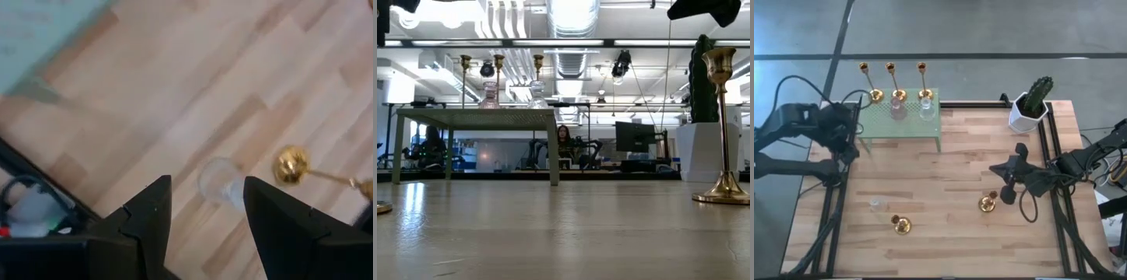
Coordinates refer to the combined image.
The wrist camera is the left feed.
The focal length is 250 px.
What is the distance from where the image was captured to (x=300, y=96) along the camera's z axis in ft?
1.324

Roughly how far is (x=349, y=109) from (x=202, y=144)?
0.279m

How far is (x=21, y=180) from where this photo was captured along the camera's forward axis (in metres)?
0.281

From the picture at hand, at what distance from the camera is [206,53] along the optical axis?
352 mm

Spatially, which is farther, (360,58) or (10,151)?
(360,58)

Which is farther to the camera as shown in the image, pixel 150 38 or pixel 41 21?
pixel 150 38

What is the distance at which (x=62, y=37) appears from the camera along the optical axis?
16.5 centimetres

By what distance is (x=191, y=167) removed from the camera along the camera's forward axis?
360 mm

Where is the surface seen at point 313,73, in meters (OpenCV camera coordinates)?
(0.206, -0.108, 0.407)

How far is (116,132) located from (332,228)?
0.295m

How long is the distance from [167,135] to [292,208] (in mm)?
279

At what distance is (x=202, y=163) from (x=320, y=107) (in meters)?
0.224

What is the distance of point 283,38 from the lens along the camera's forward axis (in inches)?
15.16

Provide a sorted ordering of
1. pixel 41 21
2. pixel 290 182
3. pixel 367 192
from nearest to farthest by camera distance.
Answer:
pixel 41 21
pixel 367 192
pixel 290 182

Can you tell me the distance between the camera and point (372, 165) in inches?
18.20

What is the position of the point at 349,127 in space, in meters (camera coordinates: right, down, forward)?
(0.287, -0.021, 0.439)

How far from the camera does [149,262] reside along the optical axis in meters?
0.069
